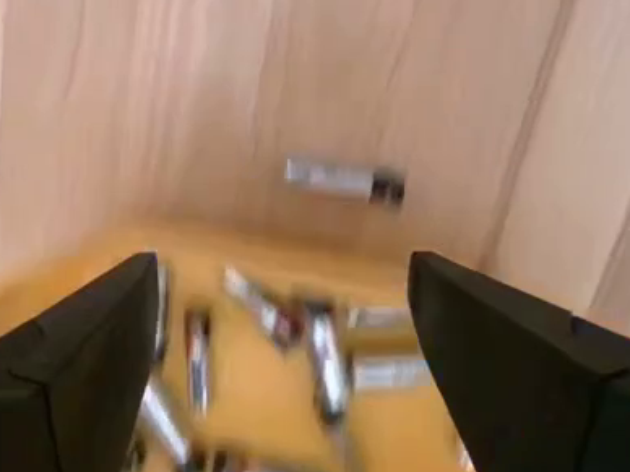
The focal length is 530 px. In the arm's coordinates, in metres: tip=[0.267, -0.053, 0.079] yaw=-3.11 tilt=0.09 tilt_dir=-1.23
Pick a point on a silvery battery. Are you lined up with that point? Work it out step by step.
Silvery battery: pixel (197, 317)
Where the gripper would land: (275, 188)
Gap right in the image ≈ -0.029 m
Gap up in the image ≈ -0.051 m
Image right, in the arm's axes = (cos(yaw), sin(yaw)) = (cos(-3.11), sin(-3.11)) = (-1.000, -0.032)
Image up, in the arm's axes = (-sin(yaw), cos(yaw)) = (0.032, -1.000)
Move = gap right · image right + gap up · image up = -0.029 · (-1.000, -0.032) + (-0.051) · (0.032, -1.000) = (0.027, 0.052) m
New position = tip + move = (0.267, -0.053) + (0.027, 0.052) = (0.294, -0.001) m
Distance to move = √(0.027² + 0.052²) = 0.059 m
Lined up (within 0.02 m)? 0.059 ≥ 0.02, so no
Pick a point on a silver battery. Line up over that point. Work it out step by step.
Silver battery: pixel (276, 320)
Where the gripper would land: (275, 188)
Gap right in the image ≈ 0.001 m
Gap up in the image ≈ -0.051 m
Image right, in the arm's axes = (cos(yaw), sin(yaw)) = (cos(-3.11), sin(-3.11)) = (-1.000, -0.032)
Image up, in the arm's axes = (-sin(yaw), cos(yaw)) = (0.032, -1.000)
Move = gap right · image right + gap up · image up = 0.001 · (-1.000, -0.032) + (-0.051) · (0.032, -1.000) = (-0.003, 0.051) m
New position = tip + move = (0.267, -0.053) + (-0.003, 0.051) = (0.264, -0.002) m
Distance to move = √((-0.003)² + 0.051²) = 0.051 m
Lined up already (within 0.02 m)? 0.051 ≥ 0.02, so no
